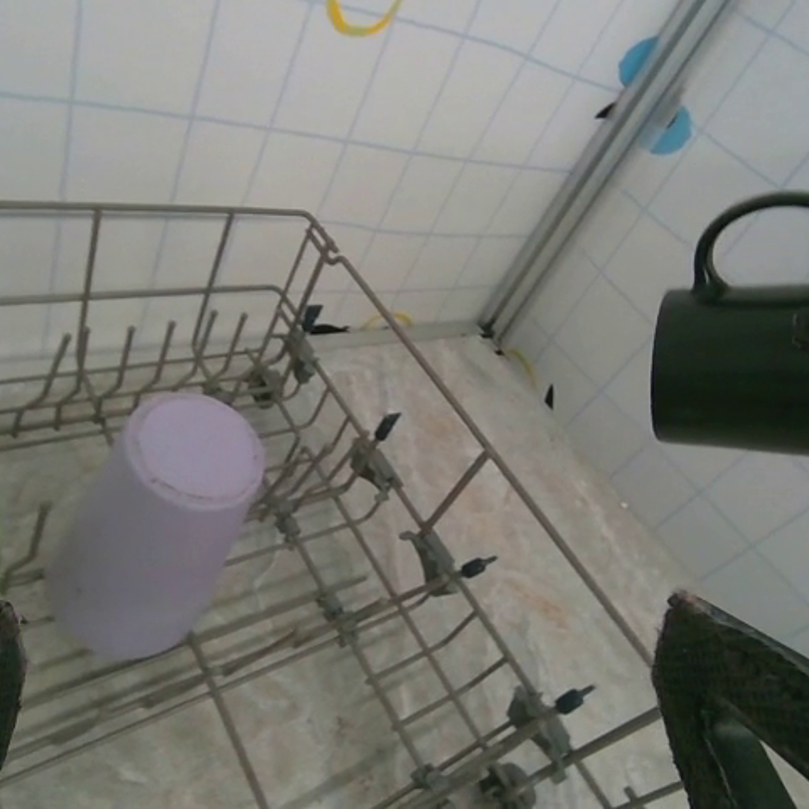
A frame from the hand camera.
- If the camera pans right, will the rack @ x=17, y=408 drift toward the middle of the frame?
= no
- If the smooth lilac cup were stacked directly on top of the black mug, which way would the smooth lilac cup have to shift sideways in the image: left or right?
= right
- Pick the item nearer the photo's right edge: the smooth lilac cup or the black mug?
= the black mug
